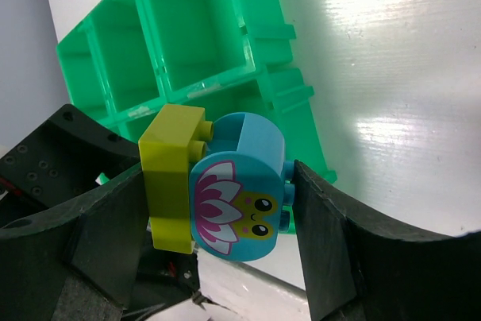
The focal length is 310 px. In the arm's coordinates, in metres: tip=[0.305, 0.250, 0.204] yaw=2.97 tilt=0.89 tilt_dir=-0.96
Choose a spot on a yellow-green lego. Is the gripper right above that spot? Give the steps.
Yellow-green lego: pixel (172, 179)
Going straight down, the gripper lands at: (222, 167)
Gap right in the image ~ 0.000 m
Gap up in the image ~ 0.004 m
Image right, in the arm's axes = (cos(yaw), sin(yaw)) = (cos(2.97), sin(2.97)) = (-0.985, 0.171)
Image up, in the arm's axes = (-sin(yaw), cos(yaw)) = (-0.171, -0.985)
Move = gap right * image right + gap up * image up = 0.000 * (-0.985, 0.171) + 0.004 * (-0.171, -0.985) = (-0.001, -0.004) m
Goal = tip + move = (0.305, 0.250) + (-0.001, -0.004) = (0.304, 0.246) m
Distance to move = sqrt((-0.001)**2 + (-0.004)**2) = 0.004 m
Lined up (within 0.02 m)? 0.004 < 0.02, so yes
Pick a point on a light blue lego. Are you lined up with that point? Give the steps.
Light blue lego: pixel (239, 187)
Going straight down, the gripper lands at: (222, 167)
Gap right in the image ~ 0.024 m
Gap up in the image ~ 0.003 m
Image right, in the arm's axes = (cos(yaw), sin(yaw)) = (cos(2.97), sin(2.97)) = (-0.985, 0.171)
Image up, in the arm's axes = (-sin(yaw), cos(yaw)) = (-0.171, -0.985)
Move = gap right * image right + gap up * image up = 0.024 * (-0.985, 0.171) + 0.003 * (-0.171, -0.985) = (-0.024, 0.001) m
Goal = tip + move = (0.305, 0.250) + (-0.024, 0.001) = (0.281, 0.251) m
Distance to move = sqrt((-0.024)**2 + 0.001**2) = 0.024 m
Lined up (within 0.02 m)? 0.024 >= 0.02, so no
